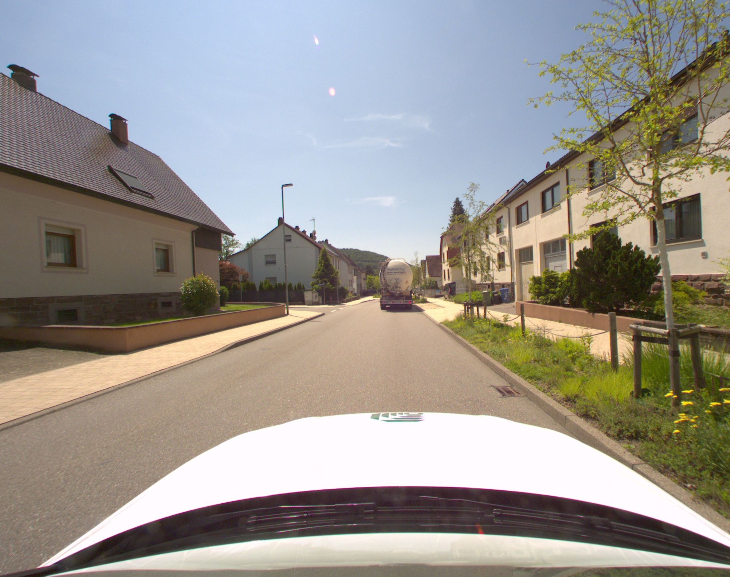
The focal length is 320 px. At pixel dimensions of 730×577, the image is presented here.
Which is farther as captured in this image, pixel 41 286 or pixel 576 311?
pixel 41 286

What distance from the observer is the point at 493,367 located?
19.5 feet

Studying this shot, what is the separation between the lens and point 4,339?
9.02 m

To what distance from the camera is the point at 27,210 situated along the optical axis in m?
10.3

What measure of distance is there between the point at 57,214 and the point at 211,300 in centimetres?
541

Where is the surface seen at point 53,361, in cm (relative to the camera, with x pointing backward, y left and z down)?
(-758, 662, 156)

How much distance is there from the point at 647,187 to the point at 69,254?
50.9ft

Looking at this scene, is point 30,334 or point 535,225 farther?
point 535,225

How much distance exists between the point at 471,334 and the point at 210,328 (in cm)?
923

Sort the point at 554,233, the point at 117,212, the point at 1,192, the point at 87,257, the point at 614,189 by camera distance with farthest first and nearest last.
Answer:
the point at 554,233 → the point at 117,212 → the point at 87,257 → the point at 1,192 → the point at 614,189

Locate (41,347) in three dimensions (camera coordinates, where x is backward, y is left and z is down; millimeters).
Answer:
(-8661, 7835, 1430)

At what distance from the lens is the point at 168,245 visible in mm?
15883

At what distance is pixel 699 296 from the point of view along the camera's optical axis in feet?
27.8

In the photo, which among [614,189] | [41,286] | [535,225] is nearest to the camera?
[614,189]

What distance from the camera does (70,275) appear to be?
37.5ft

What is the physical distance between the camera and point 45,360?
7.59 meters

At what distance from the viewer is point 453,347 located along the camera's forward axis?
8393 mm

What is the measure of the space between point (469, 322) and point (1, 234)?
13.8 m

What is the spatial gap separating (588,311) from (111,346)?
1339cm

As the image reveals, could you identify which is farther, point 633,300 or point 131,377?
point 633,300

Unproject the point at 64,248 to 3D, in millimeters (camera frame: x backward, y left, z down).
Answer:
(-11783, 9945, -1319)

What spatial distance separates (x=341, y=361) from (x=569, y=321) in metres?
8.04

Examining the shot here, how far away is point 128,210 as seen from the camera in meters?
13.6
